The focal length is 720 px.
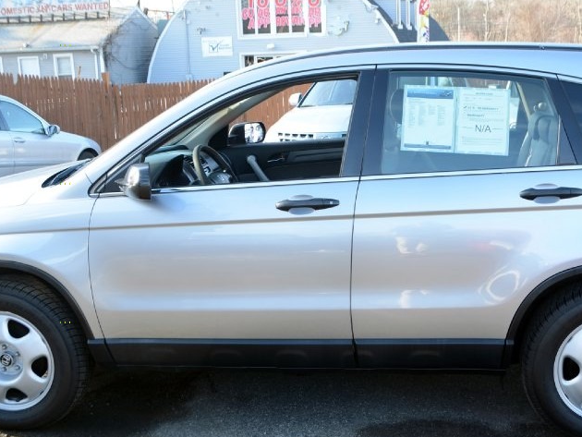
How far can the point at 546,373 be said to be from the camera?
3.14 metres

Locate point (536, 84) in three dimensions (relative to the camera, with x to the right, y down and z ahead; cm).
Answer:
(112, -61, 323)

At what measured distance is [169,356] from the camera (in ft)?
11.5

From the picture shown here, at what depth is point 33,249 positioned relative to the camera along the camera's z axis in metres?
3.47

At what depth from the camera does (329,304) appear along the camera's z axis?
3.26 meters

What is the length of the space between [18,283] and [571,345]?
2.57m

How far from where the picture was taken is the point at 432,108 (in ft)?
10.9

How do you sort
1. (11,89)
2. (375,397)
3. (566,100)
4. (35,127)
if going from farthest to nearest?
(11,89) > (35,127) > (375,397) > (566,100)

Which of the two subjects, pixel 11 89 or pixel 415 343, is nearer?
pixel 415 343

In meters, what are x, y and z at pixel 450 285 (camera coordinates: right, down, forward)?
(0.71, 0.29, 3.15)

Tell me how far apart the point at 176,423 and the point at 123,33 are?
35.1 metres

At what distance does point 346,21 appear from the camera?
31168mm

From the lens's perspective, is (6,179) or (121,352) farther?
(6,179)

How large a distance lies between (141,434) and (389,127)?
191 cm

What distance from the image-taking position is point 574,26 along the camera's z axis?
56282mm

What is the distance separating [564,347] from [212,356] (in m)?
1.62

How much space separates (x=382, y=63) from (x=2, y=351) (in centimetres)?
229

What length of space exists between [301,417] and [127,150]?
1.57 metres

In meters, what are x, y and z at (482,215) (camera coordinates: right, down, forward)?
(0.83, -0.01, 3.07)

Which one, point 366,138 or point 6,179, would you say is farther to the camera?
point 6,179

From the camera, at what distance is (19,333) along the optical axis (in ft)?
11.8

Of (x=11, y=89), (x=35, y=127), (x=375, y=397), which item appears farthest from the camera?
(x=11, y=89)

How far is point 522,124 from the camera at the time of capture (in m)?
3.22
